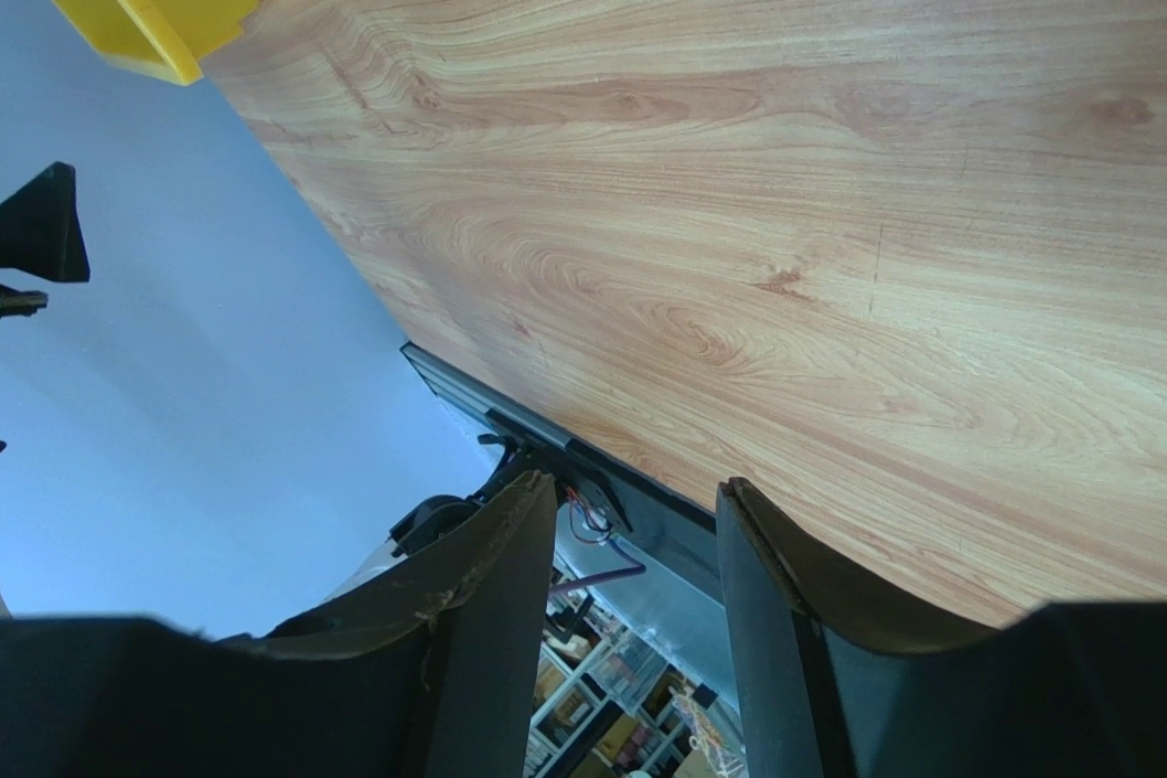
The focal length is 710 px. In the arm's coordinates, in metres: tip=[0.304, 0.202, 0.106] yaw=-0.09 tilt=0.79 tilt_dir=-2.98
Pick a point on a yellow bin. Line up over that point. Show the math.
Yellow bin: at (150, 34)
Going straight down, the gripper lands at: (884, 234)
Offset right in the picture ≈ -0.351 m
Offset up in the picture ≈ -0.068 m (measured in the arm's xy plane; from this camera angle, the point appears above the landing spot)
Picture right, in the arm's axes = (cos(yaw), sin(yaw)) = (cos(-0.09), sin(-0.09)) = (0.996, -0.090)
Picture up, in the arm's axes = (-sin(yaw), cos(yaw)) = (0.090, 0.996)
Move = offset right × picture right + offset up × picture up = -0.351 × (0.996, -0.090) + (-0.068) × (0.090, 0.996) = (-0.356, -0.036) m
Goal = tip + move = (0.304, 0.202) + (-0.356, -0.036) = (-0.052, 0.166) m
Length of the move = √((-0.356)² + (-0.036)²) = 0.358 m
Lined up to begin with (within 0.02 m)? 0.358 ≥ 0.02, so no
